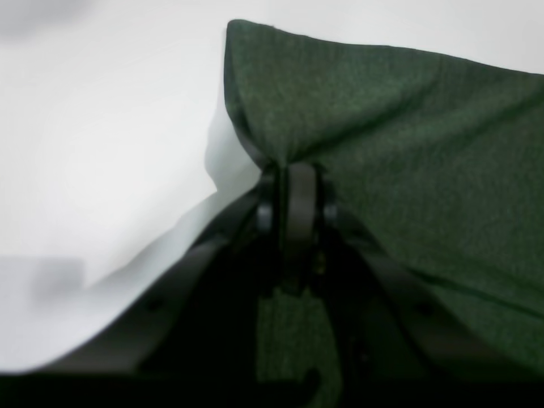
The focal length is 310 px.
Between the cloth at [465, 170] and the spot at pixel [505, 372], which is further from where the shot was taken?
the cloth at [465, 170]
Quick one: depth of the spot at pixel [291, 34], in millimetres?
140 millimetres
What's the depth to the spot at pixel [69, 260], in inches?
4.9 inches
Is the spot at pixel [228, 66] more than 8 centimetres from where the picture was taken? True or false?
true
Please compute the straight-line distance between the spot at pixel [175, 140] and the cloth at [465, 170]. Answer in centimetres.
13.8 centimetres
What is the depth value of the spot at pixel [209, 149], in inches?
5.5 inches
